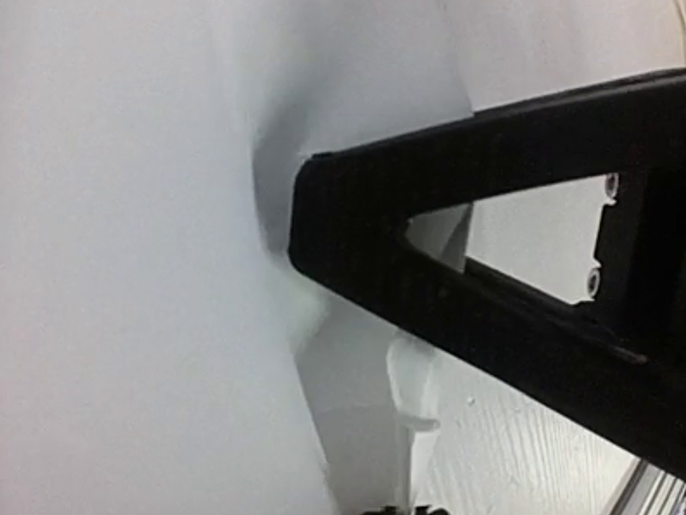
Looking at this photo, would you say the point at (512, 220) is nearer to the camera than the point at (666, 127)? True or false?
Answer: false
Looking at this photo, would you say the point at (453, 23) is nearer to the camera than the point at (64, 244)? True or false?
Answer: false
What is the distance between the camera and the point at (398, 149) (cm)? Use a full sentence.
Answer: The point at (398, 149) is at a depth of 8.0 centimetres.
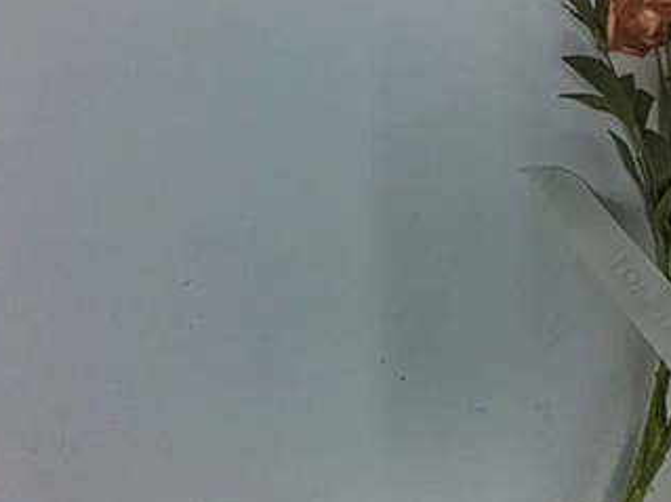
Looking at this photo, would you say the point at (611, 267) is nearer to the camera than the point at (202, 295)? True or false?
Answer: true
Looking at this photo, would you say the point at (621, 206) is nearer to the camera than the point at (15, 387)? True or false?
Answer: true
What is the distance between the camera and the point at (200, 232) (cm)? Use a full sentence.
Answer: The point at (200, 232) is at a depth of 41.1 centimetres.
